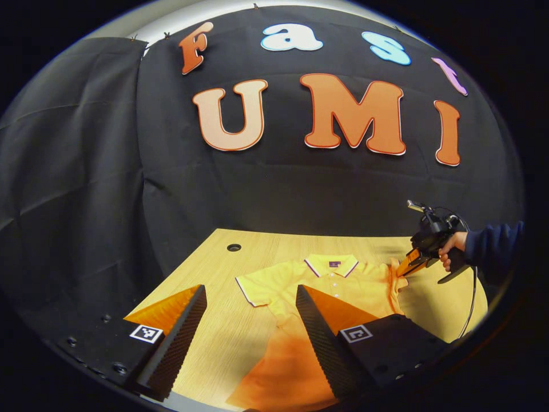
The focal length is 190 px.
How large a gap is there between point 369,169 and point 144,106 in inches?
41.17

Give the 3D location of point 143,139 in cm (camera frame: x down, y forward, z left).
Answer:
(-37.7, 66.7, 62.5)

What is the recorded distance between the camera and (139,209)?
2.372 feet

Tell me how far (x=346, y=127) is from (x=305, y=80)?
239 millimetres

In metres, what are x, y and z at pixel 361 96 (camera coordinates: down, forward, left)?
(-0.422, 0.468, -0.316)

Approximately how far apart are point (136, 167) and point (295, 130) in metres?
0.754

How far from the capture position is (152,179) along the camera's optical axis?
737mm

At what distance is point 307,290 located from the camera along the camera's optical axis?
0.143 m

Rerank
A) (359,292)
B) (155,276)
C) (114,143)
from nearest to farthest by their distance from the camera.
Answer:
(359,292), (114,143), (155,276)

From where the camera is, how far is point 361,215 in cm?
67.5

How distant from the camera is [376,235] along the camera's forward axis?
704 millimetres

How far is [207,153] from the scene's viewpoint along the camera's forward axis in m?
0.696

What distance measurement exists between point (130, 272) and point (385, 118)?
131.1 cm

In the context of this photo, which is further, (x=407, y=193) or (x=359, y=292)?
(x=407, y=193)

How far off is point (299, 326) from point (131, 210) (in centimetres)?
86.6

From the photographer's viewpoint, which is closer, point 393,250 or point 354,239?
point 393,250

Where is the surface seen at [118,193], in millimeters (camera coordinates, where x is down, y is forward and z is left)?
(-71, 594, 691)

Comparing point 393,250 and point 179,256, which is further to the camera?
point 179,256

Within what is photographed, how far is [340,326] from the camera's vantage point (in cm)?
8.4

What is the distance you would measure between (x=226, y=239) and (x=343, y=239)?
0.511m

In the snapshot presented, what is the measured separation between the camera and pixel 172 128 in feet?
2.193

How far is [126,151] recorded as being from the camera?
612mm

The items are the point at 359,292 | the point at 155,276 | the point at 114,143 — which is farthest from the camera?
the point at 155,276
